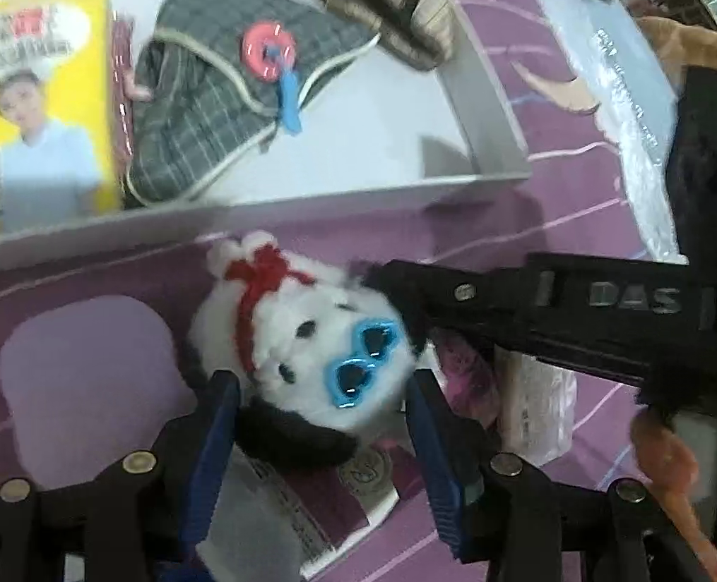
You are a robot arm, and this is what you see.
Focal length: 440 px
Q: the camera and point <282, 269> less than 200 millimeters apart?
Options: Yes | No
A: Yes
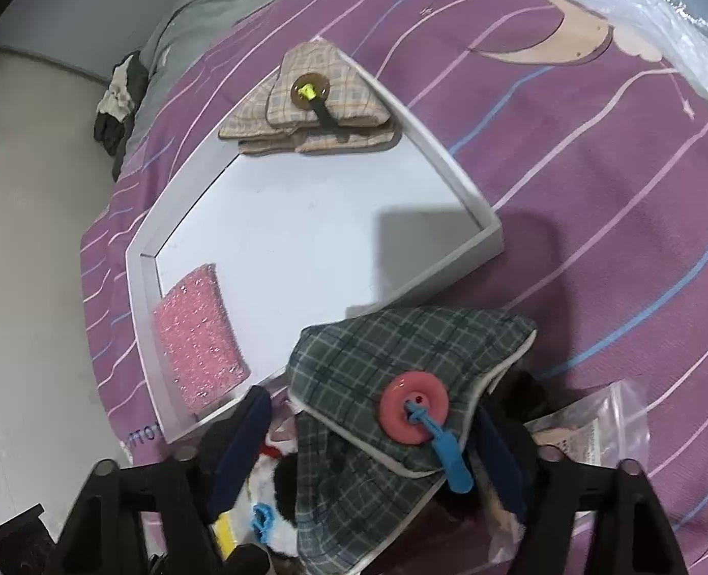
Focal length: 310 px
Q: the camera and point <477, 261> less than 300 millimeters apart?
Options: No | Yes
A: Yes
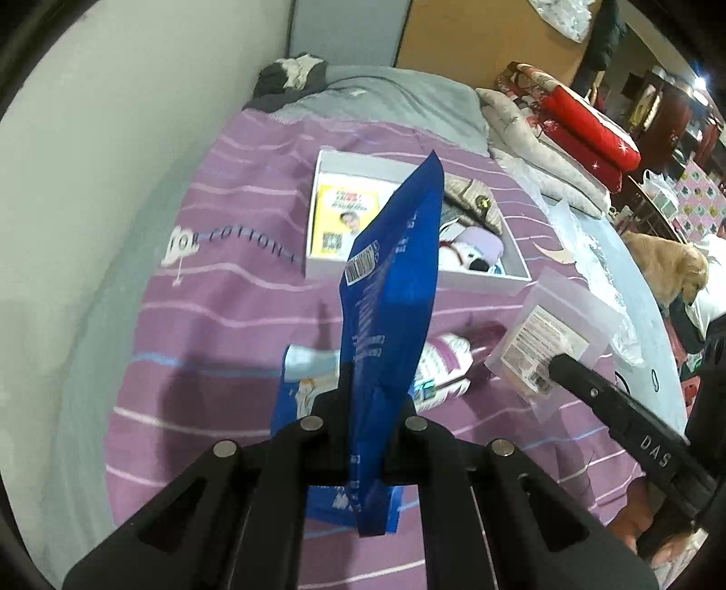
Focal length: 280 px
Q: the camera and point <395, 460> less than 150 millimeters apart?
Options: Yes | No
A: Yes
